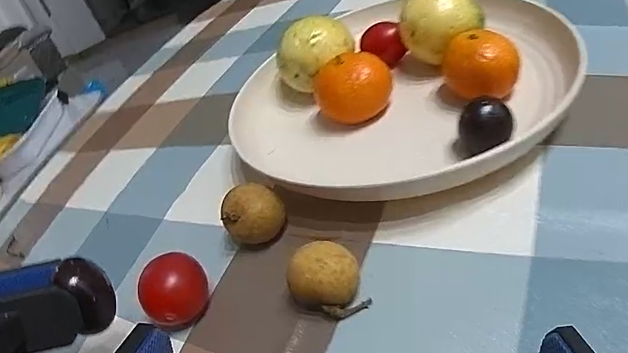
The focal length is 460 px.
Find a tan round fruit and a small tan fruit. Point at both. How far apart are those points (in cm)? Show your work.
Tan round fruit: at (323, 272), depth ~ 15.9 cm
Small tan fruit: at (252, 209), depth ~ 19.3 cm
Gap in the image plane ~ 4.0 cm
Depth gap = 19.3 - 15.9 = 3.4 cm
Distance = sqrt(gap in the image plane**2 + depth gap**2) = sqrt(4.0**2 + 3.4**2) = 5.2 cm
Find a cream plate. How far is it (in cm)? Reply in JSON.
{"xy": [397, 155], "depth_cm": 22.0}
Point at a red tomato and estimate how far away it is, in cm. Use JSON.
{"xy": [170, 288], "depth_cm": 17.3}
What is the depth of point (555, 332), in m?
0.105
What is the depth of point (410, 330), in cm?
15.6
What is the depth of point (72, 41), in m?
2.817
